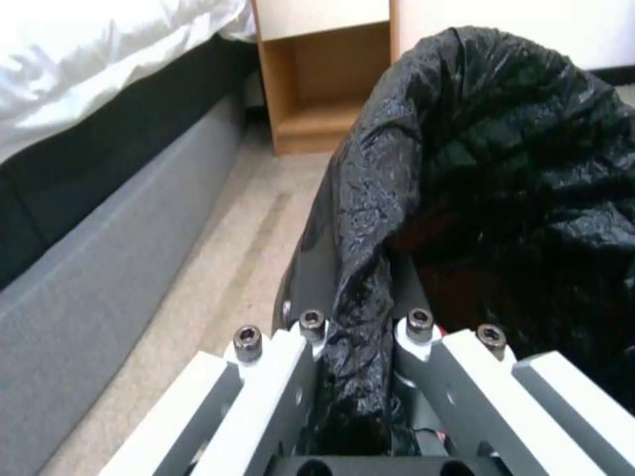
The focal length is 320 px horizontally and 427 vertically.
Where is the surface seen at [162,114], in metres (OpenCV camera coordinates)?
(-0.331, -0.200, 0.681)

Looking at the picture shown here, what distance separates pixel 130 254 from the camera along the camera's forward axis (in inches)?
22.81

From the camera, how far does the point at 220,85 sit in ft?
3.002

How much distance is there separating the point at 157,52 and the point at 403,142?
0.622m

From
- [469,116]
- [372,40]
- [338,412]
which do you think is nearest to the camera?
[338,412]

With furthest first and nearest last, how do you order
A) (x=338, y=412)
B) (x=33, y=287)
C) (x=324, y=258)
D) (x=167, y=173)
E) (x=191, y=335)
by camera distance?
(x=167, y=173)
(x=191, y=335)
(x=33, y=287)
(x=324, y=258)
(x=338, y=412)

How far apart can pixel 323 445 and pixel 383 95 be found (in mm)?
101

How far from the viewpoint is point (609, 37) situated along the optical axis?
1025mm

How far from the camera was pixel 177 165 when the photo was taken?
2.374 feet

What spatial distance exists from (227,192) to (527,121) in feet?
2.886

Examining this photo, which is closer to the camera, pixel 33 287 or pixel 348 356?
pixel 348 356

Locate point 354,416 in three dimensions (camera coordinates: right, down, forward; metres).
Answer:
(0.010, 0.037, 0.092)

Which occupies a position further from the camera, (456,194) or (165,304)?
(165,304)

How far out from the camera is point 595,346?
192 mm

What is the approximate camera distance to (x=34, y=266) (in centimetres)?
44.5

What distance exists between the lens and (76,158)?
49.2 cm

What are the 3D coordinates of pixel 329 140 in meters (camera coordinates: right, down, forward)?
(0.031, -0.242, 1.044)

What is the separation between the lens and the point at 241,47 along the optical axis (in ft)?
3.328

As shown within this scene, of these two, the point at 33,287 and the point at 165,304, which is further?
the point at 165,304

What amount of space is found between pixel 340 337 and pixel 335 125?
3.186 feet

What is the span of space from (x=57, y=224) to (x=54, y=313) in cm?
9.8

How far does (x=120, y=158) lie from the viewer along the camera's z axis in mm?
580

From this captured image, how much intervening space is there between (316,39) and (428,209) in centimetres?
114.4
